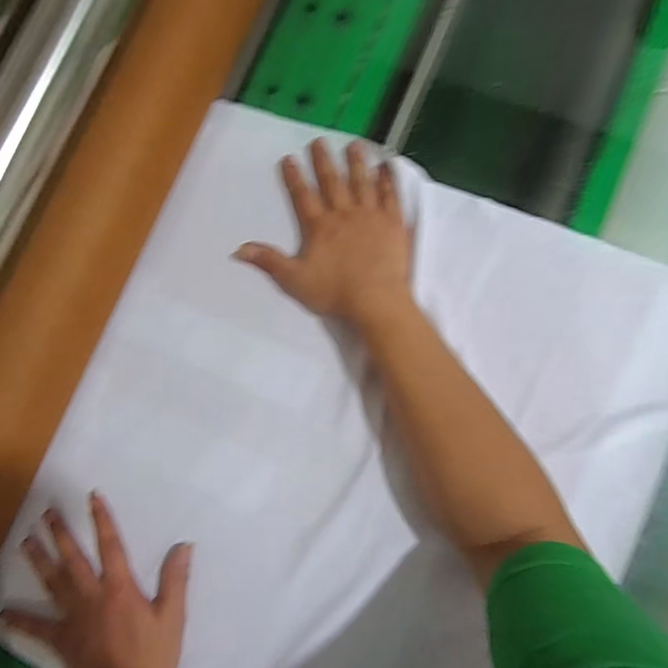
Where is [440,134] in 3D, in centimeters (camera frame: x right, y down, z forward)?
(29.1, -56.0, 155.4)

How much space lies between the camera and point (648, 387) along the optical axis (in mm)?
451

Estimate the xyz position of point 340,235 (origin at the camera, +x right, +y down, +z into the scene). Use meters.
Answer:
(0.002, -0.084, 0.453)

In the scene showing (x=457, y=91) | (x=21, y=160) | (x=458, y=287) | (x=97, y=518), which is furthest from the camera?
(x=457, y=91)

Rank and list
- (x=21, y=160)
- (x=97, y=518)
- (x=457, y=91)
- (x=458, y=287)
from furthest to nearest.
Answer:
(x=457, y=91)
(x=458, y=287)
(x=97, y=518)
(x=21, y=160)

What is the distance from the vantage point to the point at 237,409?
17.61 inches

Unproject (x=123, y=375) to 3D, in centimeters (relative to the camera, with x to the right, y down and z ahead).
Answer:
(-20.2, 4.0, 43.8)

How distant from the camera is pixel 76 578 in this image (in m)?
0.371

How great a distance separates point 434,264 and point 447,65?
1.282 meters

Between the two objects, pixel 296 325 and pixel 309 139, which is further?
pixel 309 139

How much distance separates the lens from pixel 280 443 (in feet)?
1.434

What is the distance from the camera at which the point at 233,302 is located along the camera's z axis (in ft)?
1.529

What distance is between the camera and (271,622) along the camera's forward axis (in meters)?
0.387

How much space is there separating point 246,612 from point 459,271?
364mm

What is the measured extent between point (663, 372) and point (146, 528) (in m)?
0.474

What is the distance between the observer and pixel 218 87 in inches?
20.54

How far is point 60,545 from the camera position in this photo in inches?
15.17

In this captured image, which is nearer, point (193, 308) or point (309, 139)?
point (193, 308)

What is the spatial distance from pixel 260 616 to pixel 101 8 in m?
0.481

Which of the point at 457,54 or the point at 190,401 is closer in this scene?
the point at 190,401

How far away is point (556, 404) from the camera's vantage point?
44.8 cm

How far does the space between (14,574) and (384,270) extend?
0.425m

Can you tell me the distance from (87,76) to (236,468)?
0.329m
